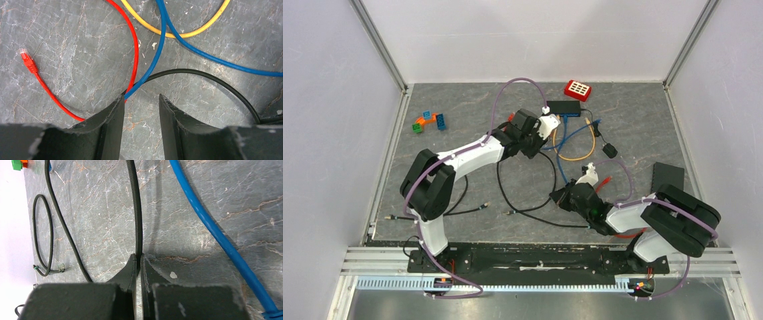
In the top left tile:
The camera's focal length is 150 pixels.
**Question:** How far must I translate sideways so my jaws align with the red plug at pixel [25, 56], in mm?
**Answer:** Left: 208 millimeters.

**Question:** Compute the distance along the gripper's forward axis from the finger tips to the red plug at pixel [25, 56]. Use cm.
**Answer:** 11.4 centimeters.

